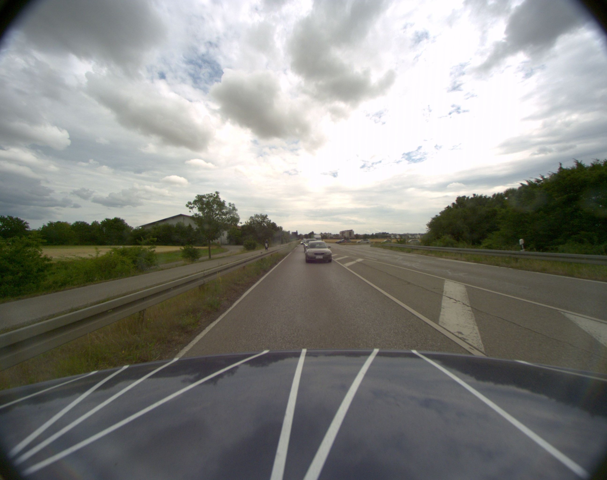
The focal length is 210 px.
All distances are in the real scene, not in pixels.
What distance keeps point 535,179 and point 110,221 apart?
259 ft

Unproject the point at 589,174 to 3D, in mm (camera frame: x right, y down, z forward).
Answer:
(18225, -4307, 13650)

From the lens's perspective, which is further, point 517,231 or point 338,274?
point 517,231

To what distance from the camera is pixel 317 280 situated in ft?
28.3

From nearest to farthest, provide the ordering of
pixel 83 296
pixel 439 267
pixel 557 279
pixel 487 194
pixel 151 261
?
pixel 83 296 < pixel 557 279 < pixel 439 267 < pixel 151 261 < pixel 487 194

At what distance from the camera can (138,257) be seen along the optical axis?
12549mm

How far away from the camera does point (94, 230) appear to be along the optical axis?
58560 mm

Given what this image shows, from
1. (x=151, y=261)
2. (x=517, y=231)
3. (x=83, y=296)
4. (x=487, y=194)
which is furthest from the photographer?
(x=487, y=194)

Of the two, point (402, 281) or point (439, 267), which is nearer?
point (402, 281)

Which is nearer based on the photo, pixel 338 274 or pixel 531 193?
pixel 338 274

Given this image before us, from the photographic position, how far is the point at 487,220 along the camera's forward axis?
2657 centimetres

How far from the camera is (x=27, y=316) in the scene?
5.21m

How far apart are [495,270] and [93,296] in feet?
52.8

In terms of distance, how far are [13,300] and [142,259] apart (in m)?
5.78

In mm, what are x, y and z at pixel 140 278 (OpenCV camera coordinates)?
(-8114, 1773, 10519)

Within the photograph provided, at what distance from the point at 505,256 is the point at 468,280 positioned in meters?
4.89

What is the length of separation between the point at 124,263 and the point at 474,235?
33.9 meters

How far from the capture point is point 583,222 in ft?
42.0

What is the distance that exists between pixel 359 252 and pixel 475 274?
621 inches

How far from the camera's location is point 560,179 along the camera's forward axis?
14947 millimetres

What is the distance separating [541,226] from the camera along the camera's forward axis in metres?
14.4

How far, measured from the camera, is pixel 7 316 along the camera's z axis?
5238 millimetres

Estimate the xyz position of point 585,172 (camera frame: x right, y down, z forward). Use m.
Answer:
(18.78, -4.68, 14.28)
